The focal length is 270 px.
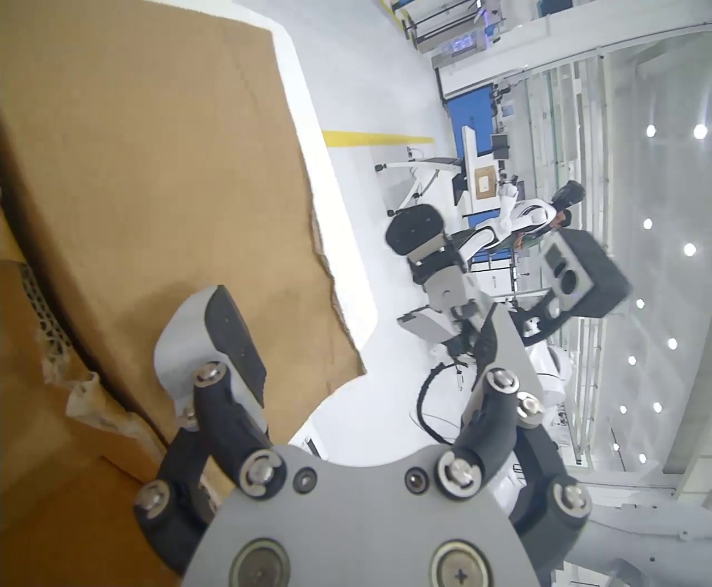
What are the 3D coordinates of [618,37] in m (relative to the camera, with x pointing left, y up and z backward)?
(-4.131, 4.169, -3.568)

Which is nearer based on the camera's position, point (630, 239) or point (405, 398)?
point (405, 398)

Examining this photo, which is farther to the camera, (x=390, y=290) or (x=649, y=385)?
(x=649, y=385)

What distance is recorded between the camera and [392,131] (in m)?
2.598

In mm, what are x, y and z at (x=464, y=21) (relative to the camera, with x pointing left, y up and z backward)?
(-1403, 3827, -3431)

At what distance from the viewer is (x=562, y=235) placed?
7.89 inches

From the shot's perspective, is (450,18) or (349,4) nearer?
(349,4)

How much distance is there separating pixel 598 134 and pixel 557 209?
479.5cm

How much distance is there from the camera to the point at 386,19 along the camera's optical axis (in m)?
2.703

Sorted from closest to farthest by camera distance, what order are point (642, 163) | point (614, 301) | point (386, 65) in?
point (614, 301)
point (386, 65)
point (642, 163)

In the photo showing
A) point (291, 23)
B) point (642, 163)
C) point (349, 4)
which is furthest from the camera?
point (642, 163)

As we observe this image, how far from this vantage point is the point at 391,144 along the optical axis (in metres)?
2.551

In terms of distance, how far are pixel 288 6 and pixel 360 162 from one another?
3.141 ft

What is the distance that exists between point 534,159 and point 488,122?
1.502 metres

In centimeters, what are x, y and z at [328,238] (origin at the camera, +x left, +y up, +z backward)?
(6.3, 10.0, -48.2)

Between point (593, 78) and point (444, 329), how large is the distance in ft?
24.558

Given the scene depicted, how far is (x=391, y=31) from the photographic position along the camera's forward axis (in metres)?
2.858

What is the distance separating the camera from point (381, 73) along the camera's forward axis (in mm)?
2464

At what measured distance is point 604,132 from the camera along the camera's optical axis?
15.880 feet

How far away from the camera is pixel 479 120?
5.027 m

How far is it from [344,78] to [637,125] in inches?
247.74

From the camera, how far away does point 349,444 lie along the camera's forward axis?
1685mm

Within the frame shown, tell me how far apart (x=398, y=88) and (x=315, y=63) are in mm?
1698
